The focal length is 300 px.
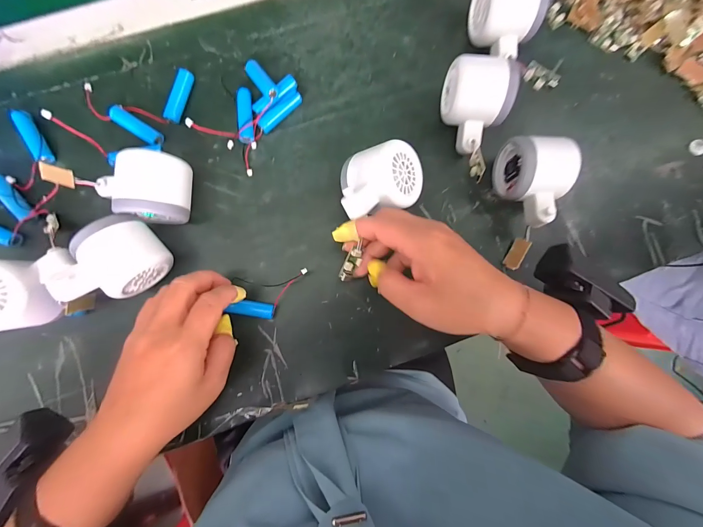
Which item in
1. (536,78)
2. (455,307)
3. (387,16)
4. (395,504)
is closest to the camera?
(455,307)

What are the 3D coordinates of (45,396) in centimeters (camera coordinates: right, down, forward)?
(-29.2, 12.7, 28.9)

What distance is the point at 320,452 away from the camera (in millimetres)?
266

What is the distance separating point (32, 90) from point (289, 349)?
1.170ft

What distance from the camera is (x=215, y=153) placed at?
31.0 centimetres

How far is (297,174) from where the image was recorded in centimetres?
31.5

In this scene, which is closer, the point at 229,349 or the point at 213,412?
the point at 229,349

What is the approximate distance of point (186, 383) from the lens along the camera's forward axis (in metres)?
0.22

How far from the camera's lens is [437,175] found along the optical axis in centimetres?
32.1

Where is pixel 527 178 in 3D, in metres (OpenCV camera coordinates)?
(0.158, -0.076, 0.273)

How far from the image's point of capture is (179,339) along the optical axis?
0.22 metres

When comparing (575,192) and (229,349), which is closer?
(229,349)

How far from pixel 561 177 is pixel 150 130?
394mm

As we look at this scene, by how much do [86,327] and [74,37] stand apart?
0.29m

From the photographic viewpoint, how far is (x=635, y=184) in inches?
13.07

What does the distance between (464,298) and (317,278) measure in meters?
0.15

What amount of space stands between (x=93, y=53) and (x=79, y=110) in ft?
0.20

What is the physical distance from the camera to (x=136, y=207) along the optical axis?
0.27 m

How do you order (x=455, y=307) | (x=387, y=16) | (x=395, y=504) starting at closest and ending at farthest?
(x=455, y=307) → (x=395, y=504) → (x=387, y=16)

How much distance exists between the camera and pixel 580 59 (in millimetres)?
334

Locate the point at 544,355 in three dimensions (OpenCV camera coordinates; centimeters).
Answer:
(13.6, 6.5, 21.4)

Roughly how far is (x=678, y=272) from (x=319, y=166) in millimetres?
626

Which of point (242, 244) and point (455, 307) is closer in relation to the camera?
point (455, 307)
